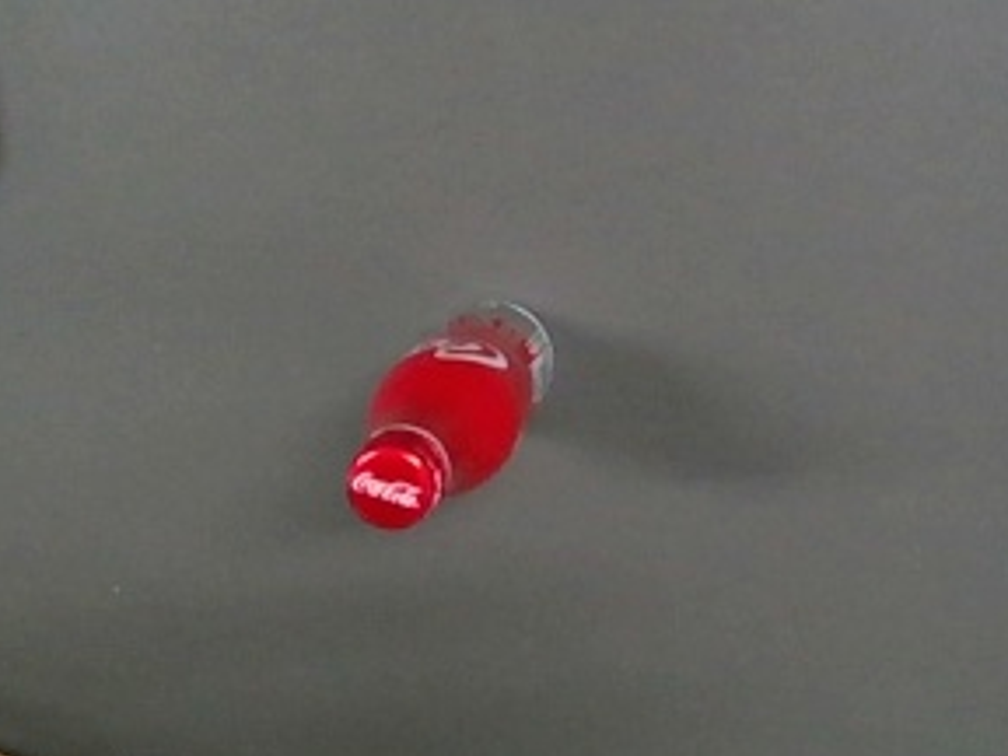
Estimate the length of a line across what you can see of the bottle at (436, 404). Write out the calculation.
True size: about 5.0 cm
Endpoints: (397, 365), (498, 467)
Apparent size = sqrt((498 - 397)^2 + (467 - 365)^2) = 144 px
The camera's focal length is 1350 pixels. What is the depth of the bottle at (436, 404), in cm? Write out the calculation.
Distance = focal length * true size / apparent size = 1350 * 5.0 / 144 = 46.9 cm
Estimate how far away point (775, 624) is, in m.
0.607
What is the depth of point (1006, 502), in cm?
59.5
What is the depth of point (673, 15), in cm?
56.2
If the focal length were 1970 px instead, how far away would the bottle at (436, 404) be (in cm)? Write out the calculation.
Distance = focal length * true size / apparent size = 1970 * 5.0 / 144 = 68.4 cm
